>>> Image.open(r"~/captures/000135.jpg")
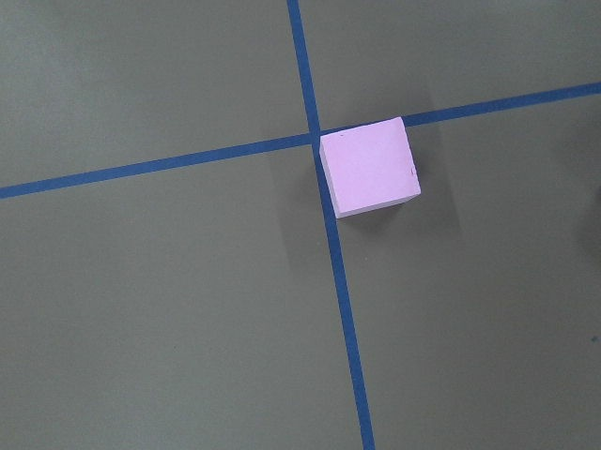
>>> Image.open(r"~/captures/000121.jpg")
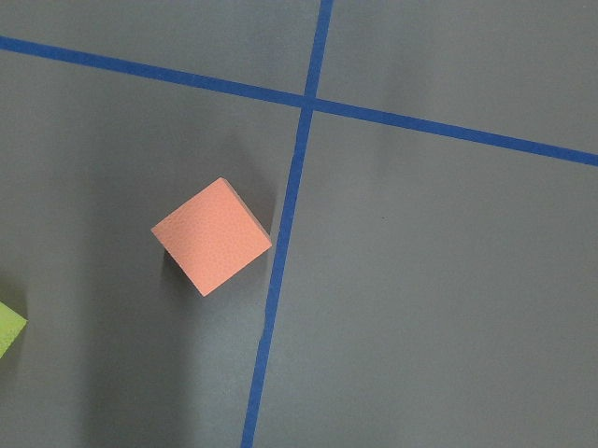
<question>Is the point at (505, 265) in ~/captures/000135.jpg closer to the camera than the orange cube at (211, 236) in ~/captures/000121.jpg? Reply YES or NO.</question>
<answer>NO</answer>
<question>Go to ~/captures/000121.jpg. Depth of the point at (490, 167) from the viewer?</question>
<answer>37.6 cm</answer>
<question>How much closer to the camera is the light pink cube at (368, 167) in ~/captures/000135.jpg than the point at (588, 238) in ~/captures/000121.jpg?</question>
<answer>6.3 cm</answer>
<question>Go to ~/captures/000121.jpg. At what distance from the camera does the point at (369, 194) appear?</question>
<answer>36.9 cm</answer>
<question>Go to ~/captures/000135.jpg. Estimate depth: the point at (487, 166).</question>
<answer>38.2 cm</answer>
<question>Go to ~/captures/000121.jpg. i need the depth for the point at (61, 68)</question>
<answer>34.1 cm</answer>
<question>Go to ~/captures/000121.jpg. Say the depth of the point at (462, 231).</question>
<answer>37.8 cm</answer>
